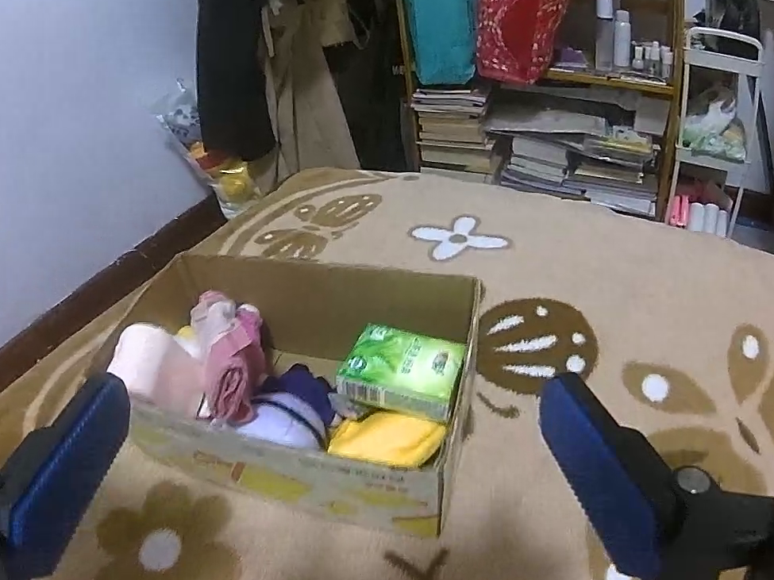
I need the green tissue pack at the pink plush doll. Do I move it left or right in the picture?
left
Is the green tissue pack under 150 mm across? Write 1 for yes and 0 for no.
1
